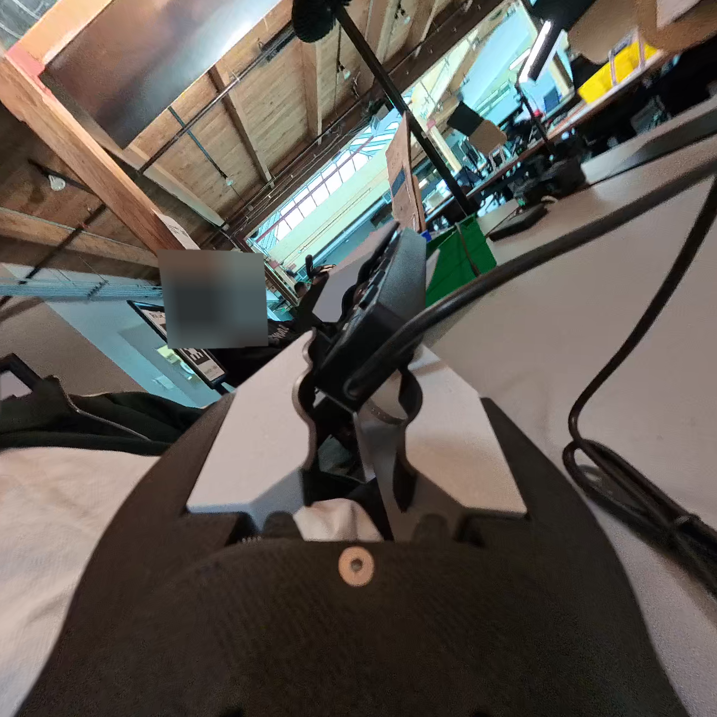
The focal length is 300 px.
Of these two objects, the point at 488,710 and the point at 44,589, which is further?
the point at 44,589

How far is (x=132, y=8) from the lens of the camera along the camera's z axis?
5.675ft

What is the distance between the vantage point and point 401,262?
0.141 m

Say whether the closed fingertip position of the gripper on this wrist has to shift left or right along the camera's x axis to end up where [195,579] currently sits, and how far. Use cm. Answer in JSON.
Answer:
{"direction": "left", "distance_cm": 2.6}

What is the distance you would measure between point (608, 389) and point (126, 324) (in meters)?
5.434

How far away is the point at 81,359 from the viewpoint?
11.716 feet

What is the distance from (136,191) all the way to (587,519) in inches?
95.61

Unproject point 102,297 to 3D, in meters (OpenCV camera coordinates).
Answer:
(-3.704, -0.884, 4.353)

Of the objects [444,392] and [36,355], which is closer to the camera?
[444,392]

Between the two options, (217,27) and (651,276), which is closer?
(651,276)

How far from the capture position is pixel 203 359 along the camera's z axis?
944 mm

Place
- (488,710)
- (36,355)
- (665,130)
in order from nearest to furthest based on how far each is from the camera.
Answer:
(488,710)
(665,130)
(36,355)

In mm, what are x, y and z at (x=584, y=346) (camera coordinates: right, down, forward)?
(185, -10, 245)

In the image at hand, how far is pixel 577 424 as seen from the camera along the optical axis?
19.5 centimetres

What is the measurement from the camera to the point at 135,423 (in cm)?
38.9

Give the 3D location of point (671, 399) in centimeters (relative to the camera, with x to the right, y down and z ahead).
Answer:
(17.4, 2.3, 16.7)

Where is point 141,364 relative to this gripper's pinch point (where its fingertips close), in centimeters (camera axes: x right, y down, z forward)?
(-290.9, 9.2, 387.8)

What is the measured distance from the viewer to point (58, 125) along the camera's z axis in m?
1.618

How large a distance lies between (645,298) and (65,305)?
5.104m

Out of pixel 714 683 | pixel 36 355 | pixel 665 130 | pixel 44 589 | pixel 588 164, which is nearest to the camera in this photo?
pixel 714 683

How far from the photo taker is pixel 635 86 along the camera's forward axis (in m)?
1.454

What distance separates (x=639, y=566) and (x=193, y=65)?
2768mm

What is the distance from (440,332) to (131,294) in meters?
5.754

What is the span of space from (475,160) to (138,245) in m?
5.062

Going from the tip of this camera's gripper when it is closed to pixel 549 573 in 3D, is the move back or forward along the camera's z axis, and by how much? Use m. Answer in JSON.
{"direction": "back", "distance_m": 0.100}

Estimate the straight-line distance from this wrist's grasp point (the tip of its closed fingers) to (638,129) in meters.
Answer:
2.971

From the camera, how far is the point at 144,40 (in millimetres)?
1769
